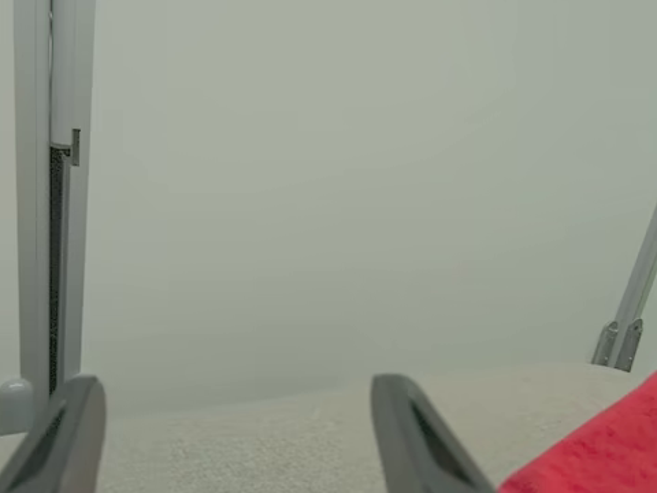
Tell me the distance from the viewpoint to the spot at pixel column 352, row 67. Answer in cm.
77.7 centimeters
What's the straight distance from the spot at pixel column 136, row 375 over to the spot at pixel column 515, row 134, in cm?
58.3 centimeters
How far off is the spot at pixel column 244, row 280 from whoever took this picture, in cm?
76.6 centimeters
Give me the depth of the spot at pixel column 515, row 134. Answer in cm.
94.0 centimeters
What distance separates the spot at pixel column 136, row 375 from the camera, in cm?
71.7 centimeters
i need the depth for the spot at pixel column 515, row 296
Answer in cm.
102.7 centimeters
